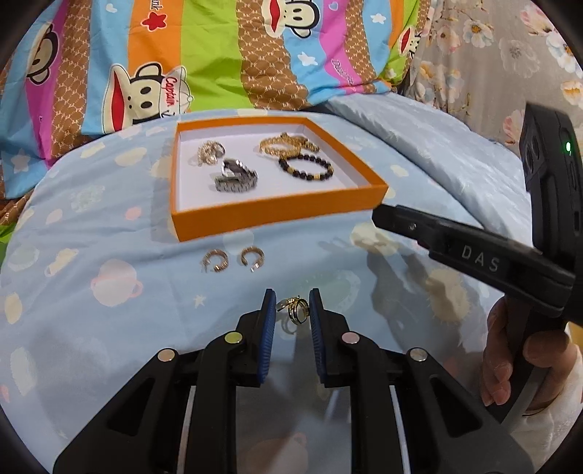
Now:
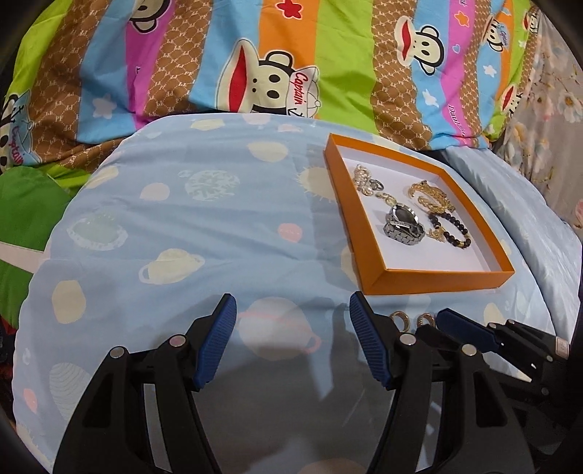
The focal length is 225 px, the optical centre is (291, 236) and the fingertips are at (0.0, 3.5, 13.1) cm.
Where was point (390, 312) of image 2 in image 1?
[205, 252]
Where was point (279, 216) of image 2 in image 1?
[127, 204]
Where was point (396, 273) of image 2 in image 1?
[187, 214]
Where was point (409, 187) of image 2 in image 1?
[261, 144]
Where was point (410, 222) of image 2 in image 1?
[241, 173]
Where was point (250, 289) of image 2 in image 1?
[98, 260]
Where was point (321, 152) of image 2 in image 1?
[173, 141]
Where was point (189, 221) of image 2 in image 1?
[72, 228]
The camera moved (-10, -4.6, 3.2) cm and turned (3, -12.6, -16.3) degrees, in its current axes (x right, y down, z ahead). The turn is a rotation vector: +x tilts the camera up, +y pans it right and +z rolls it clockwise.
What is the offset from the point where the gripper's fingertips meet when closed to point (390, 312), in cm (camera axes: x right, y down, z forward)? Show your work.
Same point in image 1: (205, 252)
Lens distortion: too large to triangulate
Depth by eye ≈ 14.2 cm
Right of the camera ≈ 7.0 cm
Down from the camera ≈ 5.4 cm
Offset = (right, down, depth) - fingertips = (7.0, 5.4, 14.2) - (0.0, 3.5, 13.1) = (7.0, 1.9, 1.1) cm
Between the fingers? no
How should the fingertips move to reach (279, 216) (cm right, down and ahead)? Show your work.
Same point in image 1: (127, 204)
Lens distortion: too large to triangulate
Depth by eye ≈ 18.5 cm
Right of the camera = (x - centre x) · depth / focal length = (279 - 291) · 18.5 / 225 = -1.0 cm
Down from the camera = (y - centre y) · depth / focal length = (216 - 236) · 18.5 / 225 = -1.6 cm
Offset = (right, down, depth) - fingertips = (-1.0, -1.6, 18.5) - (0.0, 3.5, 13.1) = (-1.0, -5.1, 5.4) cm
Between the fingers? no
